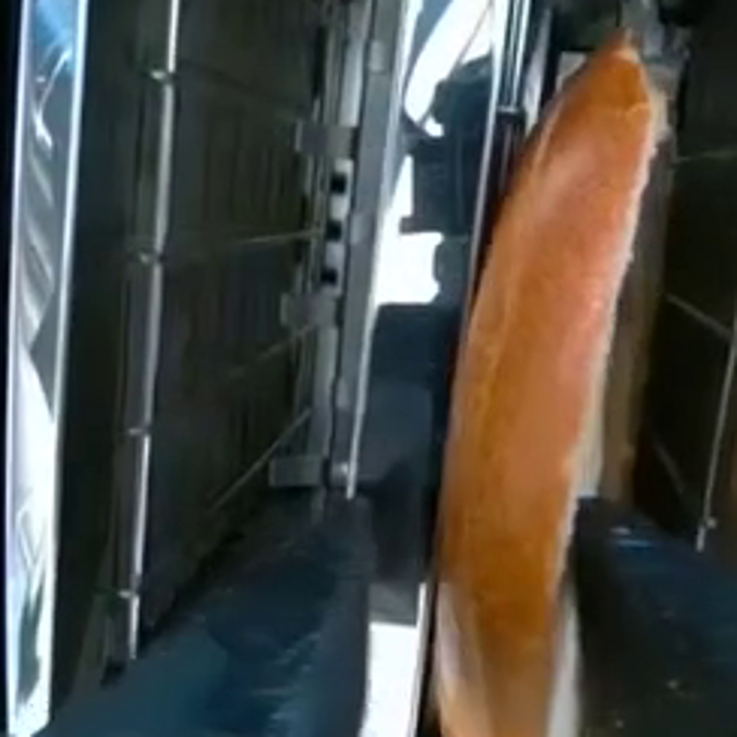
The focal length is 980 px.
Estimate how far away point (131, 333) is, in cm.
13.1
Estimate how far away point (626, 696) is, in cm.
8.8
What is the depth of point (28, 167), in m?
0.113
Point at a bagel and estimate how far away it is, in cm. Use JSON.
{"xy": [536, 415], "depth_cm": 9.4}
